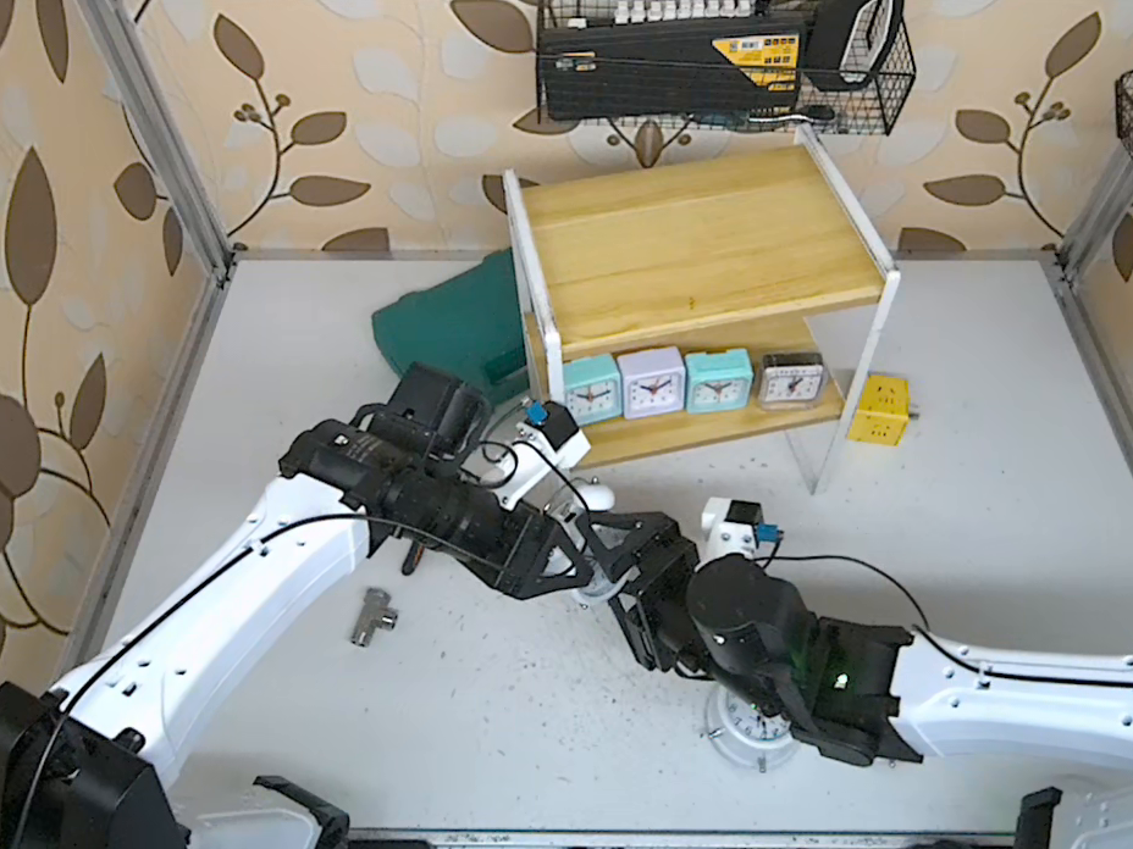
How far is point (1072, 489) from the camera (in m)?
1.007
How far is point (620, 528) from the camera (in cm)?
73.4
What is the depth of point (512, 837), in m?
0.784
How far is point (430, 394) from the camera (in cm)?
64.0
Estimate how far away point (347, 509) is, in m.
0.540
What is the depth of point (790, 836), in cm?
78.9
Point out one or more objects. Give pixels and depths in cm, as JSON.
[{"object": "clear square alarm clock", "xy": [796, 378], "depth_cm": 84.7}, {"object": "white square alarm clock", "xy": [651, 382], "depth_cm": 84.4}, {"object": "metal pipe fitting", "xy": [377, 611], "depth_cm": 89.8}, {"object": "yellow power socket cube", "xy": [883, 412], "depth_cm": 100.2}]
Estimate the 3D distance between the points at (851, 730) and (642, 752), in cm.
31.2
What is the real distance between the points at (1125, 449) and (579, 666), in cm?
69.1
